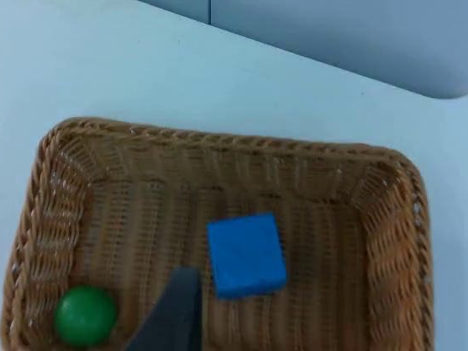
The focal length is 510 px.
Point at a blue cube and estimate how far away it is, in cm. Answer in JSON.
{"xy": [247, 260], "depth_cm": 36.1}
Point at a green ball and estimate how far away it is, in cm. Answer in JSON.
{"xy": [86, 313], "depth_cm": 36.9}
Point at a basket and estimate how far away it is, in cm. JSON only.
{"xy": [123, 197], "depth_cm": 44.8}
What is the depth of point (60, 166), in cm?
41.1
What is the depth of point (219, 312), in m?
0.401
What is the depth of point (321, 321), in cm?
39.8
